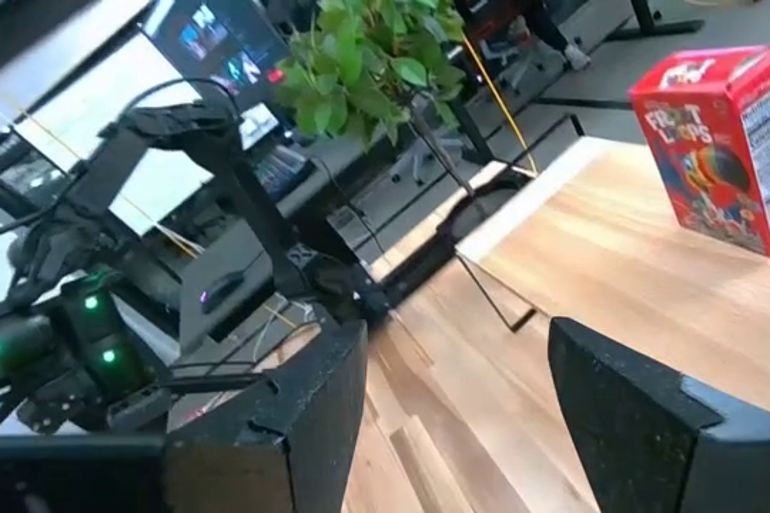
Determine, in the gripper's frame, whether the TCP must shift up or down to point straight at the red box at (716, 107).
up
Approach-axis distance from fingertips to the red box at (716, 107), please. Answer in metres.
0.164
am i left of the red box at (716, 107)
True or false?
true
